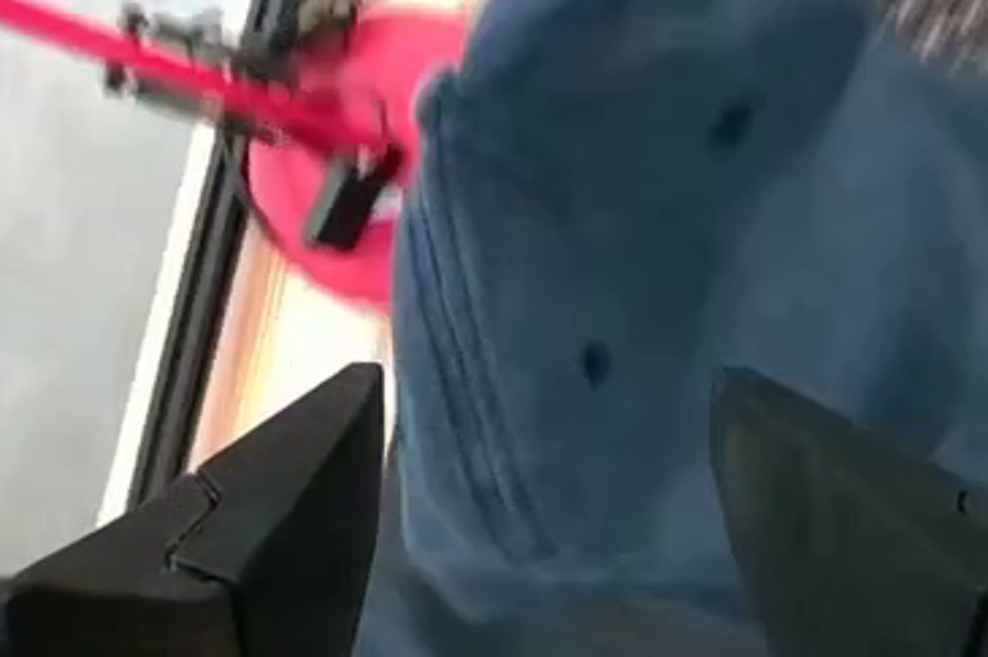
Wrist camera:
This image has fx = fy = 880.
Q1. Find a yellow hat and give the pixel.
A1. can't see any yellow hat

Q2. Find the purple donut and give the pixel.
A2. can't see any purple donut

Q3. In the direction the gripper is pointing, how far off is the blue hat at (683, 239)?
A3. approx. 110 millimetres

